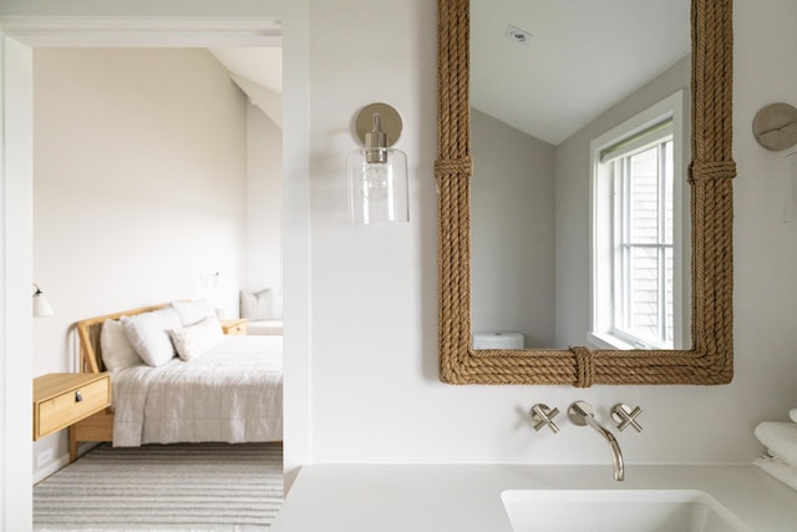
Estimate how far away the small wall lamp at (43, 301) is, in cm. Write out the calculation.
Edges: (36, 283), (37, 317)
Physical size ≈ 17.4 cm
Size in pixels = √((37 − 36)² + (317 − 283)²) = 34 px
Focal length ≈ 480 px
Depth = focal length × physical size ÷ size in pixels = 480 × 17.4 ÷ 34 = 245.6 cm
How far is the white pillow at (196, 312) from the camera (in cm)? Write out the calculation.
Edges: (173, 308), (215, 308)
Physical size ≈ 37.7 cm
Size in pixels = 215 − 173 = 42 px
Depth = focal length × physical size ÷ size in pixels = 480 × 37.7 ÷ 42 = 430.9 cm
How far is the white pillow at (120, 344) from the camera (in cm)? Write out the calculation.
Edges: (106, 319), (132, 367)
Physical size ≈ 36.8 cm
Size in pixels = √((132 − 106)² + (367 − 319)²) = 55 px
Depth = focal length × physical size ÷ size in pixels = 480 × 36.8 ÷ 55 = 321.2 cm
